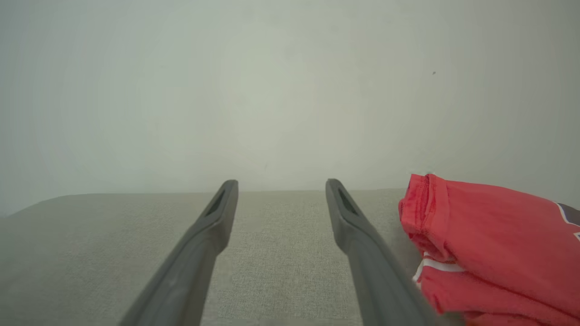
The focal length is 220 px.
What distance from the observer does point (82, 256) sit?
0.293 meters

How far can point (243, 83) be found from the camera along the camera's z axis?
1.621ft

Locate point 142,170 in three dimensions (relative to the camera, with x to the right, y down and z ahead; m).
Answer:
(-0.406, -0.020, 0.609)

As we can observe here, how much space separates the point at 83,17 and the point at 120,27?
93 millimetres

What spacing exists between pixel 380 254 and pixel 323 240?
22.4 centimetres

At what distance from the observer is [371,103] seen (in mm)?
479

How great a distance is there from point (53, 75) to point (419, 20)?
84.9 cm

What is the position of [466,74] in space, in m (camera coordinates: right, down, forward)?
(0.356, -0.208, 0.436)

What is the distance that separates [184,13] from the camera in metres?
0.453

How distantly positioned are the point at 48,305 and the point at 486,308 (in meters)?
0.416

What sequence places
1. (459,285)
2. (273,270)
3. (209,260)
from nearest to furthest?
(209,260), (459,285), (273,270)

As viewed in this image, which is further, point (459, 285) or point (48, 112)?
point (48, 112)

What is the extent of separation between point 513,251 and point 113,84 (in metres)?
0.767

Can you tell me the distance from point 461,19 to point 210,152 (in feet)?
1.951

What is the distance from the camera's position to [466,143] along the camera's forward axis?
486 millimetres

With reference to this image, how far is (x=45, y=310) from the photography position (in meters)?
0.223

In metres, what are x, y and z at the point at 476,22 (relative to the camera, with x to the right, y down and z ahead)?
(0.351, -0.293, 0.401)

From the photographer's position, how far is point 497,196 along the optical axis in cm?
23.0

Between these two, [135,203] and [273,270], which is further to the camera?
[135,203]

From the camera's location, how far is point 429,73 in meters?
0.444

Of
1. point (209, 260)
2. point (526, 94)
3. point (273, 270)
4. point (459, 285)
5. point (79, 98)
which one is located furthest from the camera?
point (79, 98)

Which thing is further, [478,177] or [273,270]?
[478,177]

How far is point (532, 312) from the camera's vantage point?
0.455 feet
